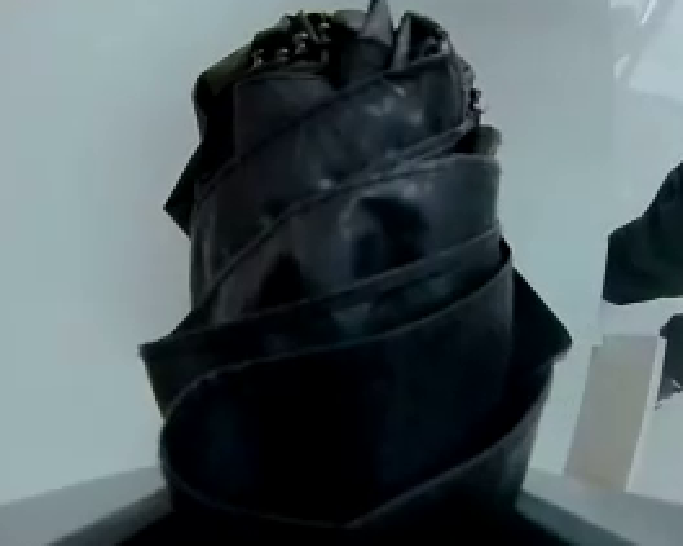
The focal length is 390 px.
Quick one: depth of pixel (14,107)?
[A] 13.7 cm [B] 23.2 cm
B
Quick one: depth of pixel (9,172)?
[A] 47.5 cm [B] 21.6 cm
B
Quick one: depth of pixel (549,265)?
[A] 3.6 cm [B] 27.7 cm [C] 14.0 cm [D] 7.1 cm
C
Quick one: depth of pixel (146,146)?
[A] 19.1 cm [B] 3.6 cm [C] 6.3 cm [D] 11.0 cm
A
Quick one: depth of pixel (27,143)?
[A] 21.8 cm [B] 39.2 cm
A
